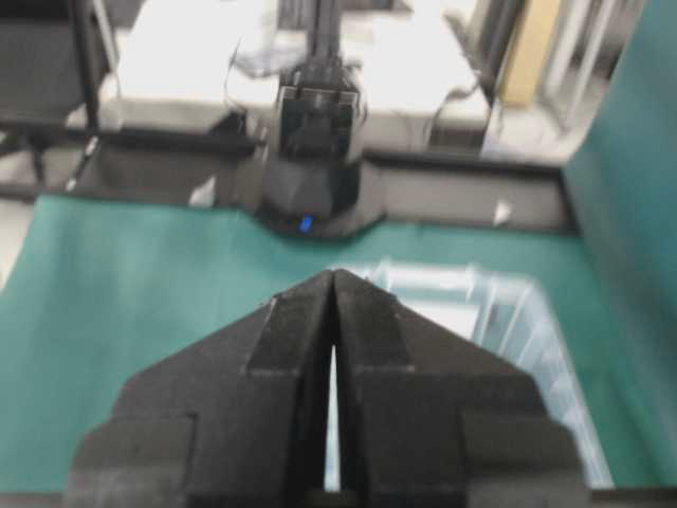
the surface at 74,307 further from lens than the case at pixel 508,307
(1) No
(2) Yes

2

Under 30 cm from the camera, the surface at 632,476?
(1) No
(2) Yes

1

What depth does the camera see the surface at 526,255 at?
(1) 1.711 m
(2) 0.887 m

2

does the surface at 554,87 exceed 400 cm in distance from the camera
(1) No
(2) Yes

1

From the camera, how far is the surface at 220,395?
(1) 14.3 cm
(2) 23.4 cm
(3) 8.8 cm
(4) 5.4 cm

3

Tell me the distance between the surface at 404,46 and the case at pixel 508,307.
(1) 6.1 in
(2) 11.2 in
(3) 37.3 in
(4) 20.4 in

3

